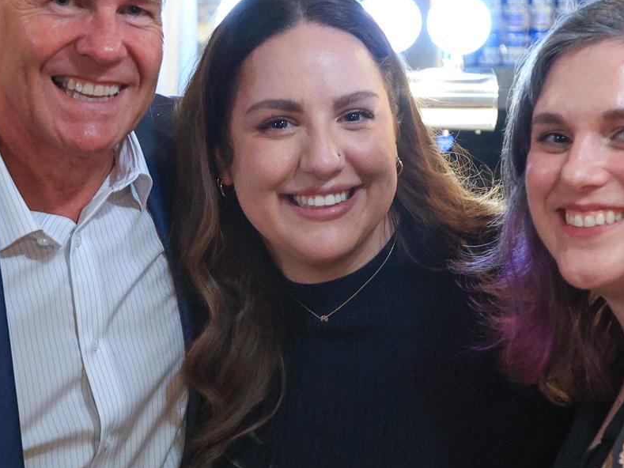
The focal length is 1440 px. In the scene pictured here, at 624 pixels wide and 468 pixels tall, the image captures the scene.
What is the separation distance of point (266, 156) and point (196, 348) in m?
0.26

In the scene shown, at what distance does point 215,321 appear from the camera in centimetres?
184

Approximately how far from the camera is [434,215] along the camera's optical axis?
199 cm

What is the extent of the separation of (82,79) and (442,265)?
0.54m

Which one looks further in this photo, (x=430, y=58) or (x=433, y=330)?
(x=430, y=58)

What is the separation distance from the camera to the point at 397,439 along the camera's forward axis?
71.0 inches

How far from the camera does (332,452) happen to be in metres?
1.81

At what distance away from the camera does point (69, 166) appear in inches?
69.7

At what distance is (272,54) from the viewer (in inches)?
74.1

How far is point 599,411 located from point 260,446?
442 mm

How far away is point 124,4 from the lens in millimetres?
1778

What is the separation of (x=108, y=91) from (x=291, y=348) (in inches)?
16.4

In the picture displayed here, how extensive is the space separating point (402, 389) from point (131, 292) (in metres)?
0.37

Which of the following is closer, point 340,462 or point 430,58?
point 340,462

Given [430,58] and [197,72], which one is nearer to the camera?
[197,72]

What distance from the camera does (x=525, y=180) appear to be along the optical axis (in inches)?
64.2

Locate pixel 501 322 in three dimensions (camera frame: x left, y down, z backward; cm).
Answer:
(-23, 11, -174)

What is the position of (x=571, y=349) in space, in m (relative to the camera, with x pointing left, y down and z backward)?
(-0.30, 0.13, -1.67)

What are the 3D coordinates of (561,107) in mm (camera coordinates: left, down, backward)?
(-262, -132, -1527)

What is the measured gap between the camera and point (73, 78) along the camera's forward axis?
68.7 inches

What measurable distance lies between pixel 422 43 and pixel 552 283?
9.97ft
